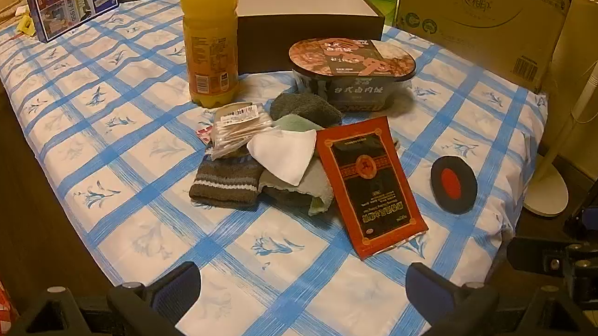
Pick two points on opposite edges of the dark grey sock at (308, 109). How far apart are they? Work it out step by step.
True size ≈ 10.8 cm
Endpoints: (271, 104), (342, 114)
Size in pixels = √((342 - 271)² + (114 - 104)²) = 72 px
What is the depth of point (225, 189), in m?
0.423
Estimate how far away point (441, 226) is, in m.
0.426
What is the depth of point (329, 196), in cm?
39.2
